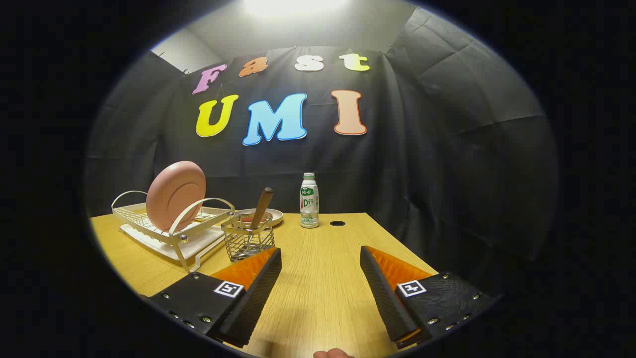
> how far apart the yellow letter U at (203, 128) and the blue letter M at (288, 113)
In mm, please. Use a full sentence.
distance from the yellow letter U at (203, 128) to the blue letter M at (288, 113) is roughly 549 millimeters
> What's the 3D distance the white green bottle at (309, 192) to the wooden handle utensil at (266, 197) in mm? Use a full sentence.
Taking depth into account, the white green bottle at (309, 192) and the wooden handle utensil at (266, 197) are 305 millimeters apart.
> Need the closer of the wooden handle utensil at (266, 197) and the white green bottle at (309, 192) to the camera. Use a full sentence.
Depth-wise, of the wooden handle utensil at (266, 197) and the white green bottle at (309, 192), the nearer is the wooden handle utensil.
